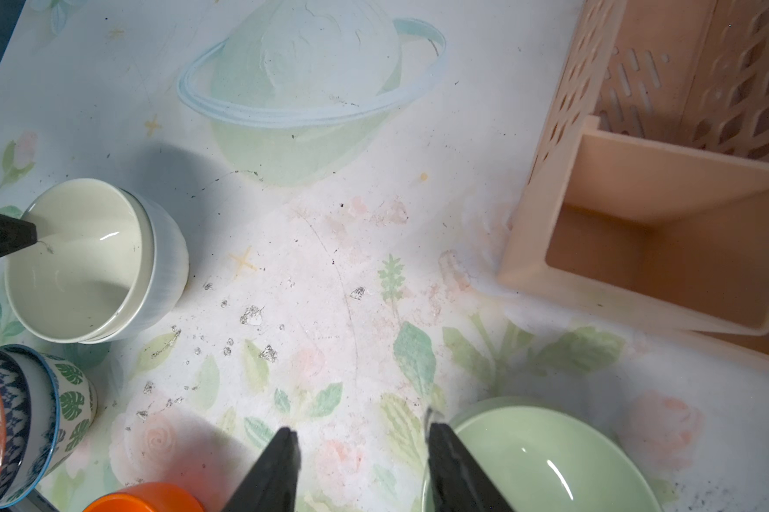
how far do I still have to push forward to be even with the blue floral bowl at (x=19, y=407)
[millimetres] The approach-axis offset between the TCP and the blue floral bowl at (x=19, y=407) is 88mm.
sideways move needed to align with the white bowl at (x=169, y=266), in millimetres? To be in line with the white bowl at (x=169, y=266), the fingertips should slide 150mm left.
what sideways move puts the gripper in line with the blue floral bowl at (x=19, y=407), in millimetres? The lateral move that lines the hand up with the blue floral bowl at (x=19, y=407) is 251mm left.
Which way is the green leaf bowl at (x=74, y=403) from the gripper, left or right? Aligning the TCP with the green leaf bowl at (x=74, y=403) requires a shift to the left.
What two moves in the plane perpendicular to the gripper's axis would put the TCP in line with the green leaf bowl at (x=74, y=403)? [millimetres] The alignment correction needed for the green leaf bowl at (x=74, y=403) in the gripper's own frame is 243mm left and 122mm down.
